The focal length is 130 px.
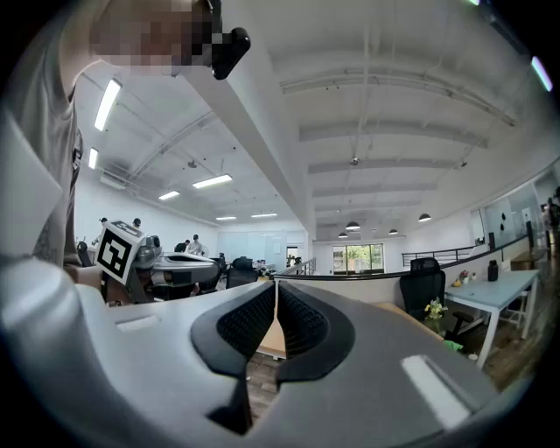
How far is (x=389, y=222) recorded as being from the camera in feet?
20.330

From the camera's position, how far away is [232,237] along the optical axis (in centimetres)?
673.5

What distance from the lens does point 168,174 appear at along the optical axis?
3891 mm

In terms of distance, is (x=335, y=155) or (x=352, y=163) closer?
(x=352, y=163)

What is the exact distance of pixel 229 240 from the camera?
6.730m

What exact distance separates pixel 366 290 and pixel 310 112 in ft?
9.530

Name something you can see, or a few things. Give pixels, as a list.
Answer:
- white ceiling (394,104)

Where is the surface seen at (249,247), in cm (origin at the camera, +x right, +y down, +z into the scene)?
(-144.5, 136.5, 643.6)

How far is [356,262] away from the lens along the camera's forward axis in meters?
6.203

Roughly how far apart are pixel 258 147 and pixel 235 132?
25.0 centimetres

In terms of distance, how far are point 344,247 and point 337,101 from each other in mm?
6444

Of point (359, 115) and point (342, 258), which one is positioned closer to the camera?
point (359, 115)

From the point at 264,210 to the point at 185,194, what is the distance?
4013mm

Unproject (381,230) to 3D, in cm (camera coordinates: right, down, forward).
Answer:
(564.9, 59.3, 620.1)

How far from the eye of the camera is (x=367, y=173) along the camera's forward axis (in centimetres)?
379.8

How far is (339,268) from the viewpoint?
6331mm

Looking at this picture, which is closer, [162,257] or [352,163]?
[162,257]

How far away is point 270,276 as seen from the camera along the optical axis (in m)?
1.533
